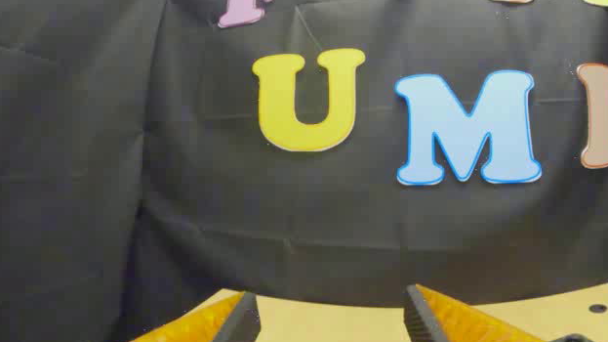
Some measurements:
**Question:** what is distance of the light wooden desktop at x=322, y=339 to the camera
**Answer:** 59.2 cm

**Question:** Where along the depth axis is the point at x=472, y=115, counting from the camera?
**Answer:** 62.0 cm

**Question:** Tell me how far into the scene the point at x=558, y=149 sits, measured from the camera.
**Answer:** 56.5 cm

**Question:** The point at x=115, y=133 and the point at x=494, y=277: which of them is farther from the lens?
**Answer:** The point at x=115, y=133

